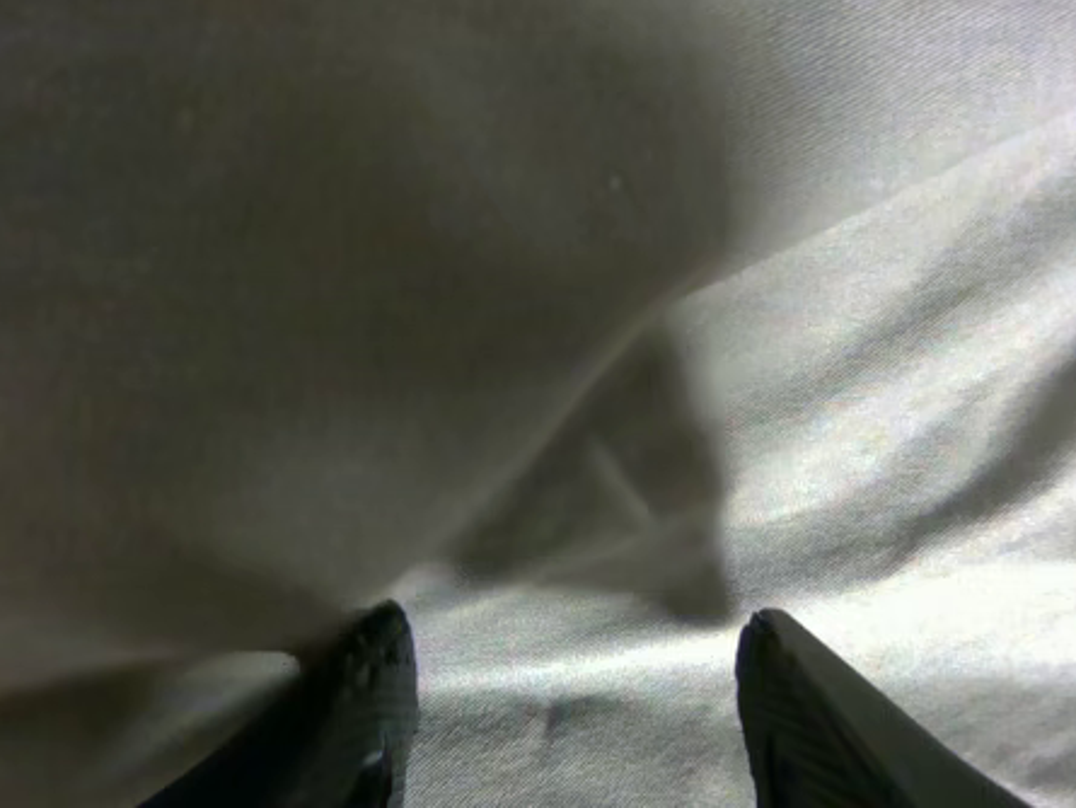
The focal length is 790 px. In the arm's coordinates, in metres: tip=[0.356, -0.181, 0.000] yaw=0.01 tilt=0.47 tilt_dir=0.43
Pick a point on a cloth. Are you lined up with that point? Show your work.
Cloth: pixel (675, 284)
Where the gripper would land: (532, 603)
Error right in the picture ≈ 0.017 m
Error up in the picture ≈ 0.042 m
Picture right, in the arm's axes = (cos(yaw), sin(yaw)) = (cos(0.01), sin(0.01)) = (1.000, 0.010)
Picture up, in the arm's axes = (-sin(yaw), cos(yaw)) = (-0.010, 1.000)
Move = error right × picture right + error up × picture up = 0.017 × (1.000, 0.010) + 0.042 × (-0.010, 1.000) = (0.017, 0.042) m
Goal = tip + move = (0.356, -0.181) + (0.017, 0.042) = (0.373, -0.139) m
Distance to move = √(0.017² + 0.042²) = 0.045 m
Lined up (within 0.02 m)? 0.045 ≥ 0.02, so no
